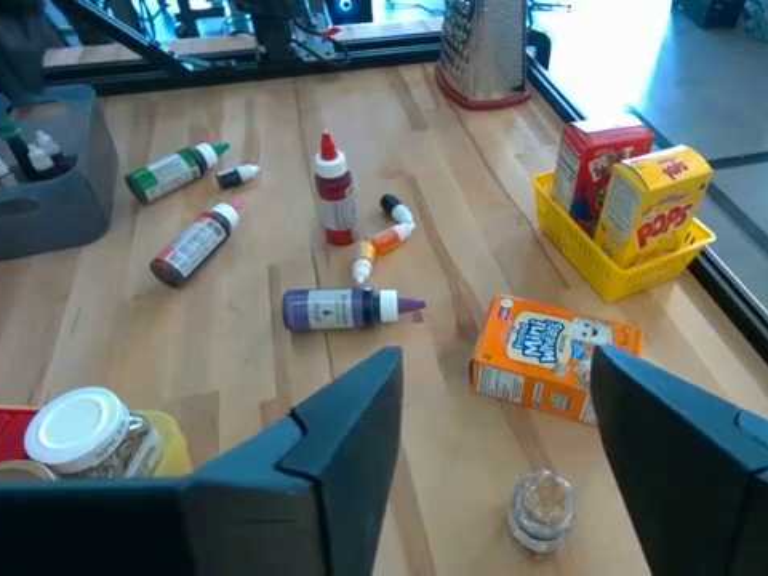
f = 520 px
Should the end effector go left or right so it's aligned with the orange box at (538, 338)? right
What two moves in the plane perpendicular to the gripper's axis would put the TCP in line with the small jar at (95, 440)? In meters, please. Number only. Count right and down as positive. -0.200, 0.116
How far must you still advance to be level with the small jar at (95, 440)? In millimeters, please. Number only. 126
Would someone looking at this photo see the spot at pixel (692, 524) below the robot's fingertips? yes
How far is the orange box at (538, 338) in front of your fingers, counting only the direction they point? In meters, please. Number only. 0.269
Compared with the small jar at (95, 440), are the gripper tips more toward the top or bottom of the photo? top
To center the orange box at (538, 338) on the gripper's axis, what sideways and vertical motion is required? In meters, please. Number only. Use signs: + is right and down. 0.051, 0.127
